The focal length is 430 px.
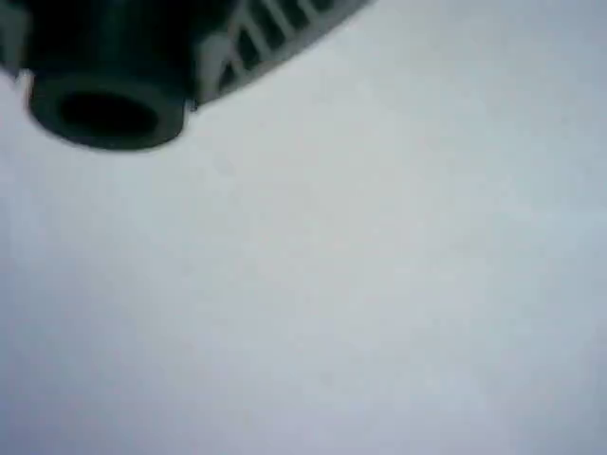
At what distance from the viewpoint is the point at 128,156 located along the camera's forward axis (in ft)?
0.645

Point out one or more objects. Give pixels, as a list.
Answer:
- paper (360, 285)
- black sleeve (105, 108)

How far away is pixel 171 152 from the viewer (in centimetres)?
19.9

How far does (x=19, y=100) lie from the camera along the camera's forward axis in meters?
0.187
